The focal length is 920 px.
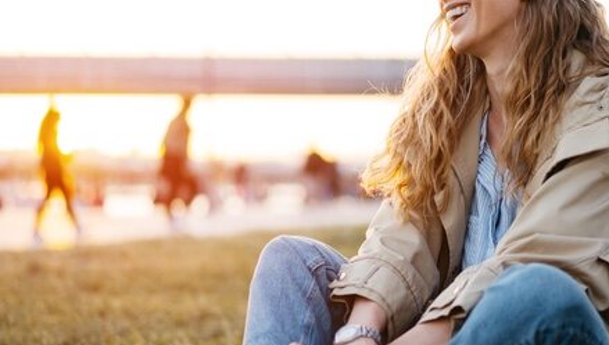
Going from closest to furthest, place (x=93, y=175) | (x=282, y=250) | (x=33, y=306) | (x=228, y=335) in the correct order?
(x=282, y=250) → (x=228, y=335) → (x=33, y=306) → (x=93, y=175)

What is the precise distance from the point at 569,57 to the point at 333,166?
34.2m

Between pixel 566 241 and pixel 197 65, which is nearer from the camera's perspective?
pixel 566 241

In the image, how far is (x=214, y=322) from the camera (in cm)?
594

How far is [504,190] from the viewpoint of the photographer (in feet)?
8.87

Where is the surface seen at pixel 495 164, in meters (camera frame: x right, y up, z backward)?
(0.59, 0.03, -2.79)

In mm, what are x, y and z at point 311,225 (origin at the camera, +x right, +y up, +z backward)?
(135, -991, -17344)

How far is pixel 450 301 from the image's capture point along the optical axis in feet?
7.64

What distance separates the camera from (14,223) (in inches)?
792

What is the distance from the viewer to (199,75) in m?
63.4

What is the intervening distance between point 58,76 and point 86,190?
2743 centimetres

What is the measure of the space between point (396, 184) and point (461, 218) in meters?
0.23

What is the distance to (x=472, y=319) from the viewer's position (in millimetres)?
2172

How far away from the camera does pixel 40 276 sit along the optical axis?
8501 mm

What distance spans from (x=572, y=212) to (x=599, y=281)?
20 cm

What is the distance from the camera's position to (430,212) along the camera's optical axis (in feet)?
9.05

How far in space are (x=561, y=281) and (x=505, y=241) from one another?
0.32m

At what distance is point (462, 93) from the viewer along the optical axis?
9.67 ft

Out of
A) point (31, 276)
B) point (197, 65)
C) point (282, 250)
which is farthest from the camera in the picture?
point (197, 65)

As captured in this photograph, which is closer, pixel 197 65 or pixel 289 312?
pixel 289 312

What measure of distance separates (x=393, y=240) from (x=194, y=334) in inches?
118

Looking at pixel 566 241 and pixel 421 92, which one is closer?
pixel 566 241

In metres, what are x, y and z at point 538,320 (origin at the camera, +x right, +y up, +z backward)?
(0.53, -0.34, -2.04)
